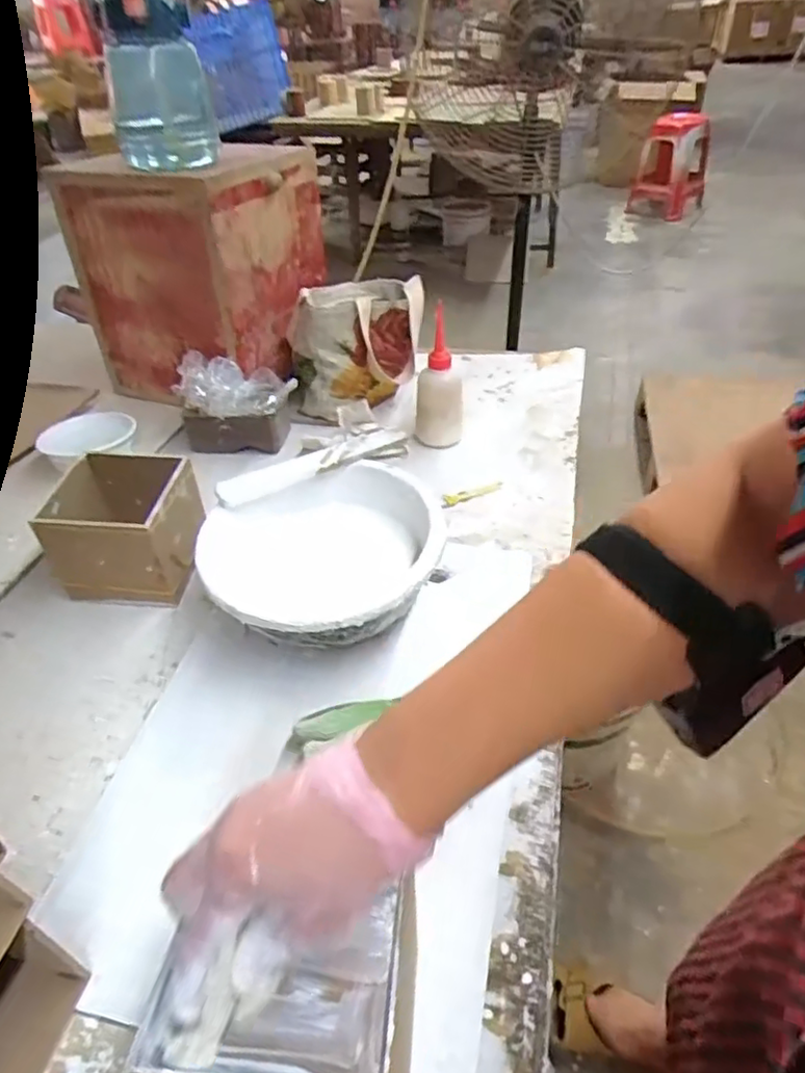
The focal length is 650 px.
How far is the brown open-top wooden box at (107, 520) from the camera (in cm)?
65.4
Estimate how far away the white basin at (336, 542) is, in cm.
60.9
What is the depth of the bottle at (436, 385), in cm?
82.9
